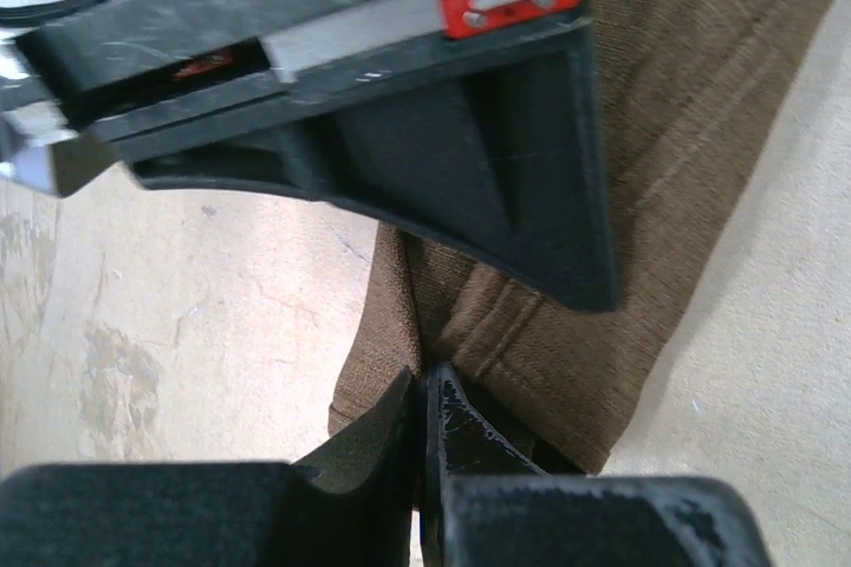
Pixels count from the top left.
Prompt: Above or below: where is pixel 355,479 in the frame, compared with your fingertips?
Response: In the frame, pixel 355,479 is below the fingertips.

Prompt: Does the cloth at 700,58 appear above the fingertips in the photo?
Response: Yes.

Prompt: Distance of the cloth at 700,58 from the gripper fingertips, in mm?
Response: The gap is 112mm.

